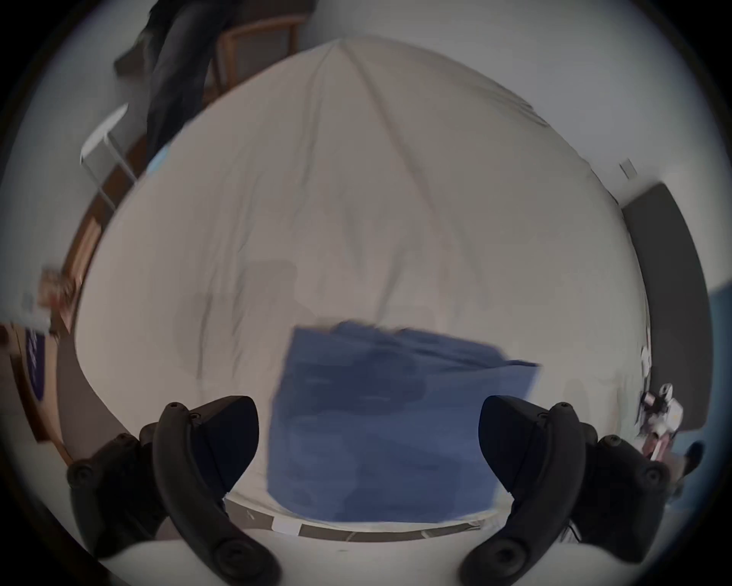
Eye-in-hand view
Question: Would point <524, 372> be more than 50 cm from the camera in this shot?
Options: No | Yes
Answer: No

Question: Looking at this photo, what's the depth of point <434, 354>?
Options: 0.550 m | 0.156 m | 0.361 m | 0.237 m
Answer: 0.237 m

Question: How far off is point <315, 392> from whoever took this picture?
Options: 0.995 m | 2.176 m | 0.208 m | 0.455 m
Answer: 0.208 m

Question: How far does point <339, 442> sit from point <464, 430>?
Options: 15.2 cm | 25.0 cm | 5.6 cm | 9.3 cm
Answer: 15.2 cm

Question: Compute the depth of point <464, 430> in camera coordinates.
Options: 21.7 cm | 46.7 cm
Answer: 21.7 cm

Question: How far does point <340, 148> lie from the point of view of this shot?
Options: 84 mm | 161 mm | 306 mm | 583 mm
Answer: 306 mm

